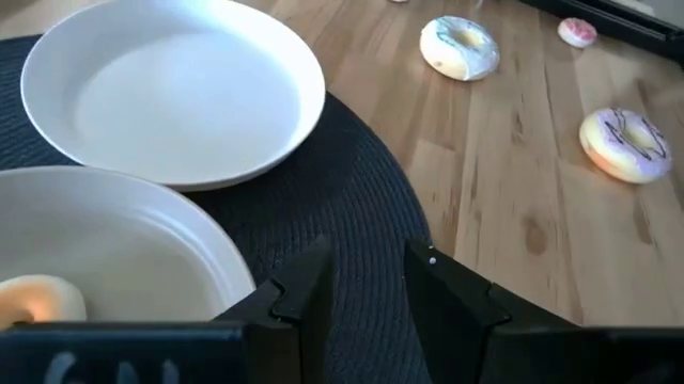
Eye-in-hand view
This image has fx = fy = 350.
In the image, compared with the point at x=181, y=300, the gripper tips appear higher.
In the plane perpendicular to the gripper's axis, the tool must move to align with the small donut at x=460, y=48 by 10.2 cm right and 7.6 cm up.
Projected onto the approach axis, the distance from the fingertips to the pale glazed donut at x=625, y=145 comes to 21.6 cm.
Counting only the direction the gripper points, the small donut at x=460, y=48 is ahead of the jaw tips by 27.0 cm.
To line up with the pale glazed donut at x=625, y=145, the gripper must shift right.
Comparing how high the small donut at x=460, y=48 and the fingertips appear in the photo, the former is higher.
